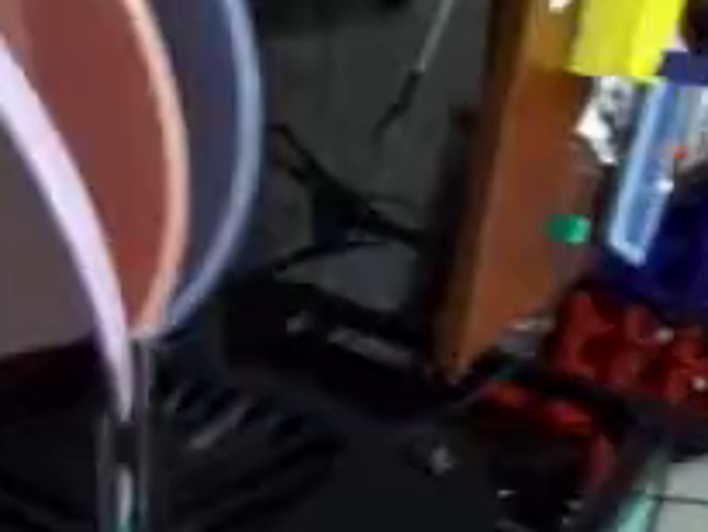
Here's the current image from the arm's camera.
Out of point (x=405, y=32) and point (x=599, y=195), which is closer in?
point (x=599, y=195)

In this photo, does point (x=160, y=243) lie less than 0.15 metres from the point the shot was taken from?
No.

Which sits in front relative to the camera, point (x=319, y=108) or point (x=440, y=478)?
point (x=440, y=478)

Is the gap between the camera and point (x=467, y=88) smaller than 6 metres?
Yes.

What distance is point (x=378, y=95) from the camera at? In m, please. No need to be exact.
3.2

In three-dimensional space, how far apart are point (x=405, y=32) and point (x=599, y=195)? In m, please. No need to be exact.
1.5

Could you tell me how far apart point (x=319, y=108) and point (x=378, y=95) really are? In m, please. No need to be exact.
0.3

